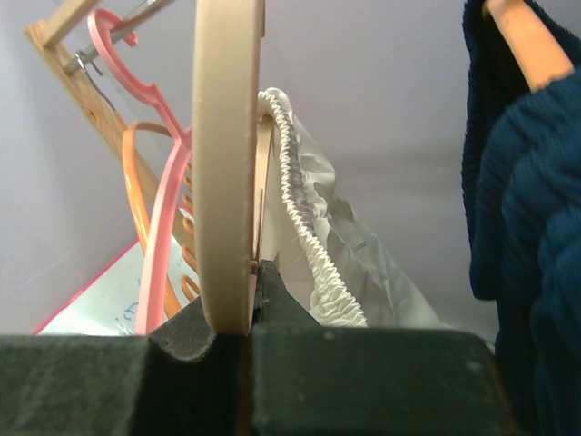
Q1. Along the camera's viewing axis, how much farther is the point at (398, 104) than the point at (224, 307)?
[A] 1742 mm [B] 805 mm [C] 372 mm
A1. C

Q2. Depth of the point at (195, 320) from the viewer?
[A] 56 mm [B] 85 mm [C] 129 mm
A2. B

Q3. Pick the nearer of the point at (224, 165) and the point at (103, 184).
[A] the point at (224, 165) [B] the point at (103, 184)
A3. A

Q4. The point at (457, 165) vs the point at (69, 219): is the first one nearer the camera?
[A] No [B] Yes
A4. B

